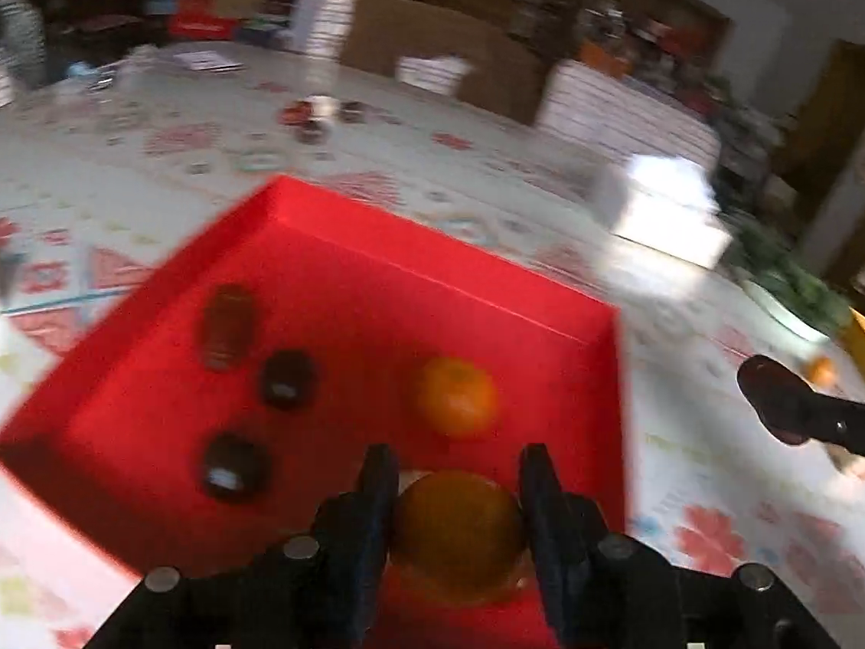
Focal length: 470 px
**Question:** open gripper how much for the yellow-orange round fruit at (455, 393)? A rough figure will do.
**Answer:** Approx. 4 cm

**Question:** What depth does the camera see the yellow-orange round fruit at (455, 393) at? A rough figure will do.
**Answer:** Approx. 19 cm

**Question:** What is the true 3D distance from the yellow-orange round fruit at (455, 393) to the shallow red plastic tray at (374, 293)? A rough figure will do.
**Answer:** Approx. 10 cm

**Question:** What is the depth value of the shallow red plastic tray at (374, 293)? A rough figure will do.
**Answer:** Approx. 26 cm

